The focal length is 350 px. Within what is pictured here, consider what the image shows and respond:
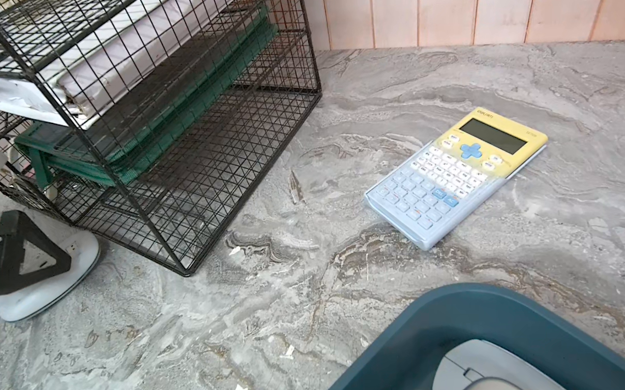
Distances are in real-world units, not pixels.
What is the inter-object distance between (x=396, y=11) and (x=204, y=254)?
415 millimetres

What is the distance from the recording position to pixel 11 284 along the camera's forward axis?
283 mm

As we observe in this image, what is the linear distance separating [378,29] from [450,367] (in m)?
0.47

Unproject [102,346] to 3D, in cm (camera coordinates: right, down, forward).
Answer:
(-19.7, 13.4, 31.7)

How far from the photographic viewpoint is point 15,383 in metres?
0.32

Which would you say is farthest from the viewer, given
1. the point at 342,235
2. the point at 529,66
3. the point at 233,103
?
the point at 233,103

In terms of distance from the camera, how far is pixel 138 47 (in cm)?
27.7

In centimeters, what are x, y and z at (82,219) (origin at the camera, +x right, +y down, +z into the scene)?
(-30.1, 3.1, 44.9)

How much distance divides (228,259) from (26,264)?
17.6cm

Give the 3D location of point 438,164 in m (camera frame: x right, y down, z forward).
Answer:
(0.121, -0.027, 0.339)

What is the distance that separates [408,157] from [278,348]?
226mm

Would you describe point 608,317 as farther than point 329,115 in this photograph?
No

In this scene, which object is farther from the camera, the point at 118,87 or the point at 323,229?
the point at 323,229

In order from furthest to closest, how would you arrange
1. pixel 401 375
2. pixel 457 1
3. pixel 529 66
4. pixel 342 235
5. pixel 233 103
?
pixel 233 103
pixel 457 1
pixel 529 66
pixel 342 235
pixel 401 375

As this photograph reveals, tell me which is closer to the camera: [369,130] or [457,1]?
[369,130]

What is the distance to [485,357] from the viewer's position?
21.5cm

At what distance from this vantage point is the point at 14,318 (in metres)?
0.35

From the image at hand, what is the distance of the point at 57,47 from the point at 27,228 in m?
0.18

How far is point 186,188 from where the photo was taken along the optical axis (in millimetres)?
432

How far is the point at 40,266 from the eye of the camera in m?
0.32

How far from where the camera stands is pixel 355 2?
532 mm

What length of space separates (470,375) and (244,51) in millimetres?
358

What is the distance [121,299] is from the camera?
348mm
